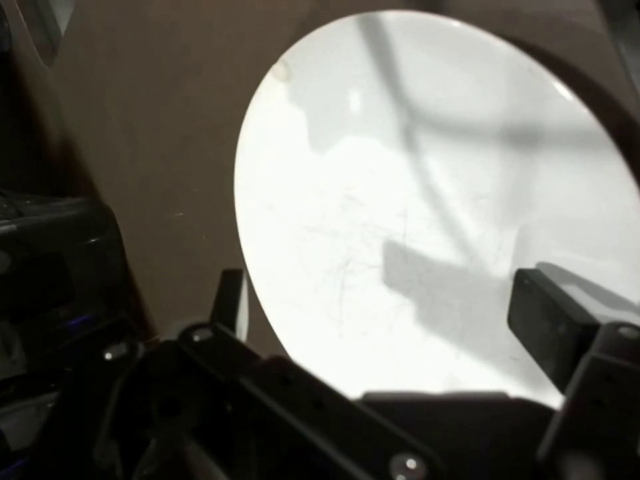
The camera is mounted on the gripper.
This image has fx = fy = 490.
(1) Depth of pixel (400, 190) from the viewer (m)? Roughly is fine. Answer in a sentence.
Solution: Pixel (400, 190) is at a depth of 0.21 m.
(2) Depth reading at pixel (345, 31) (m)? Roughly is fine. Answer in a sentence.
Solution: In camera coordinates, pixel (345, 31) has a depth of 0.19 m.
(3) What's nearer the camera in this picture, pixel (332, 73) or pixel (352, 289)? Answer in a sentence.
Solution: From the camera's viewpoint, the closer of pixel (332, 73) and pixel (352, 289) is pixel (332, 73).
